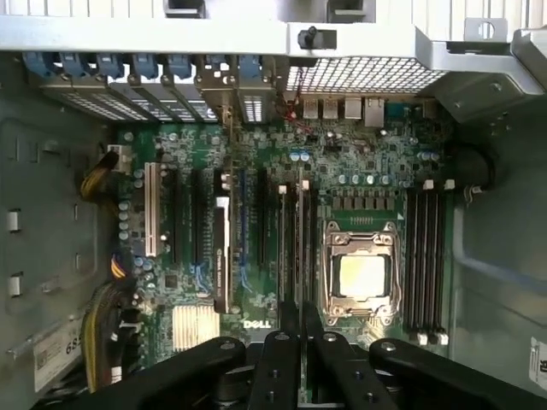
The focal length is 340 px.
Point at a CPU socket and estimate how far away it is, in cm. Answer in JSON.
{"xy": [360, 260], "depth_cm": 32.0}
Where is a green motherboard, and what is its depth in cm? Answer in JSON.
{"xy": [360, 168], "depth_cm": 32.2}
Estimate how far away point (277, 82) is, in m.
0.253
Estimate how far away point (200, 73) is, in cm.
20.4
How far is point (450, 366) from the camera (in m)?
0.089
